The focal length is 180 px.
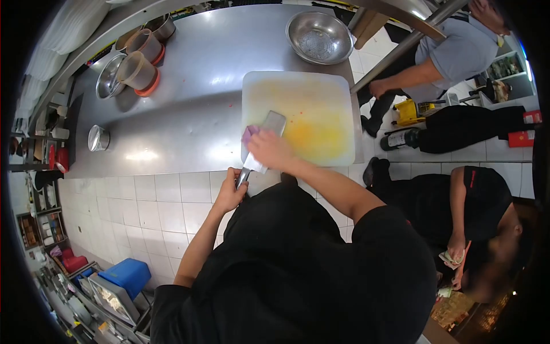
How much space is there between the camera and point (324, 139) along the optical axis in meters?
0.58

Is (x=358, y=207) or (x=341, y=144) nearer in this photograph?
(x=358, y=207)

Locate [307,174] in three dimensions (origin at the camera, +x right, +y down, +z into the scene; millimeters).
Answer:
(77, 23, 460)

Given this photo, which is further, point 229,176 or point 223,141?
point 223,141

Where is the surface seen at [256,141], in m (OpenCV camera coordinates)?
(-0.059, -0.070, 0.496)

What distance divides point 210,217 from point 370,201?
40.9 centimetres

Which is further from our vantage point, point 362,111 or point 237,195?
point 362,111

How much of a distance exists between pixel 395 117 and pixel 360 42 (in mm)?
1328

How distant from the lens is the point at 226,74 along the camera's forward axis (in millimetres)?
590

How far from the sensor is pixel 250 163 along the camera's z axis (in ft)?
1.83

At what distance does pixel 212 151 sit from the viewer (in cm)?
58.8

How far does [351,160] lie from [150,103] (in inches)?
32.66

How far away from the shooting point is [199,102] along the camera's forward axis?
1.904ft

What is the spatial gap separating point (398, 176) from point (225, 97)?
1.25m

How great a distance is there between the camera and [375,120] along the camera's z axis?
3.996ft

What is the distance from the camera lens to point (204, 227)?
0.43m

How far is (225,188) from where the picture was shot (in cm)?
48.8

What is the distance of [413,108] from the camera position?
120.6cm

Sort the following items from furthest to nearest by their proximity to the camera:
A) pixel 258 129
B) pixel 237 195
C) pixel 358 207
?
1. pixel 258 129
2. pixel 237 195
3. pixel 358 207

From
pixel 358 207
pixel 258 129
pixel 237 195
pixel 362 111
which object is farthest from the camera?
pixel 362 111

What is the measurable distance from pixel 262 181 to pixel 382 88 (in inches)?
41.79

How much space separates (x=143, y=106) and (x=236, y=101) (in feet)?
1.43

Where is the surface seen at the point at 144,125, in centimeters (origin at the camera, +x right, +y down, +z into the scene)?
(-55.9, -17.2, 56.7)
